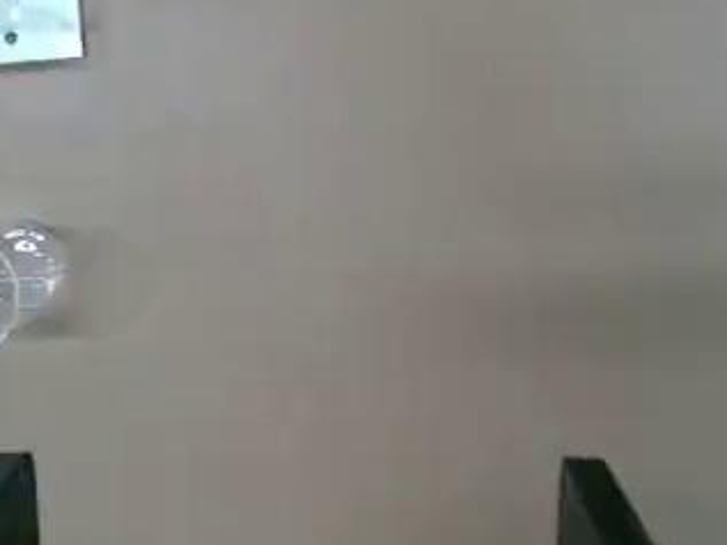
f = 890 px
From where this photo was taken, how far away is the spot at <28, 294>, in mm? Digits only.
Answer: 627
How far off is the spot at <51, 381> from whoever took this picture, in mm? Digits only.
Answer: 642
The spot at <191, 472> is how far from the camera, in mm? Digits only.
Answer: 651
Camera distance of the spot at <147, 202>, in mm? Digits only.
Answer: 618
Could you estimate how far the spot at <404, 65> is from the camera, in mm? Digits only.
Answer: 597
